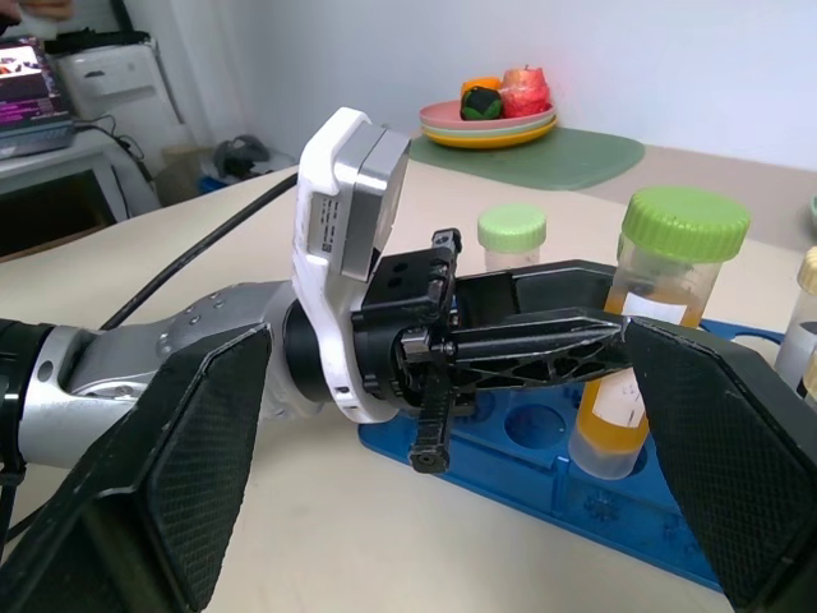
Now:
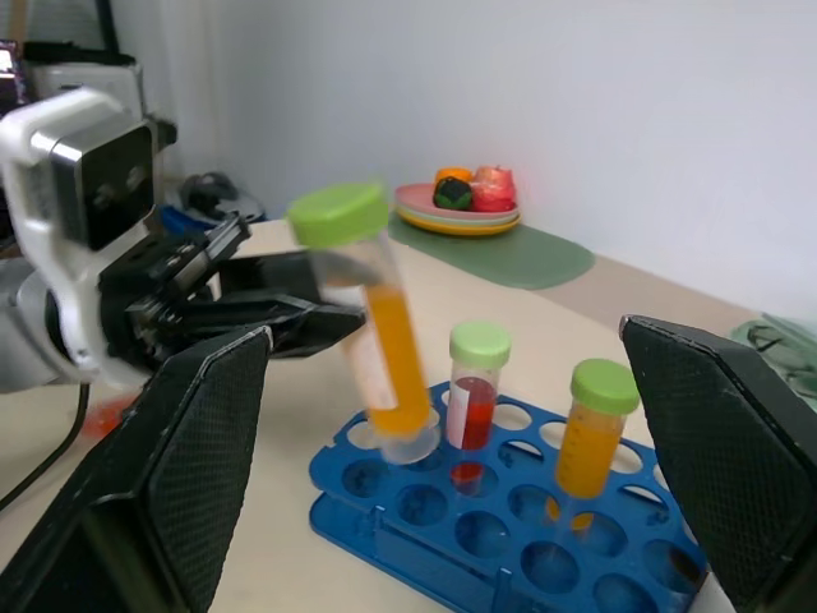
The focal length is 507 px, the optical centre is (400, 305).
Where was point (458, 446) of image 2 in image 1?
hidden
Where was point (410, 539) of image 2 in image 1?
[459, 440]
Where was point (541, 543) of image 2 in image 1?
hidden
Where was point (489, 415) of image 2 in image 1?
hidden
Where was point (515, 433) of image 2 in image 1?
hidden
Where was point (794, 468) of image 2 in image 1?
on the gripper
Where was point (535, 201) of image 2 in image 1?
[570, 98]
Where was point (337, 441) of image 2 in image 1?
hidden
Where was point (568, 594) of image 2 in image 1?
[634, 475]
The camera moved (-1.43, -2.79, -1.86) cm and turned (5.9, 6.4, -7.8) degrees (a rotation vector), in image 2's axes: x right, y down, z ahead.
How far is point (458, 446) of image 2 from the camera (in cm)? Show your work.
In image 1: hidden, so can't triangulate
Estimated depth ≈ 30.3 cm
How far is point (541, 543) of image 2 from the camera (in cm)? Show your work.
In image 1: hidden, so can't triangulate
Estimated depth ≈ 24.8 cm
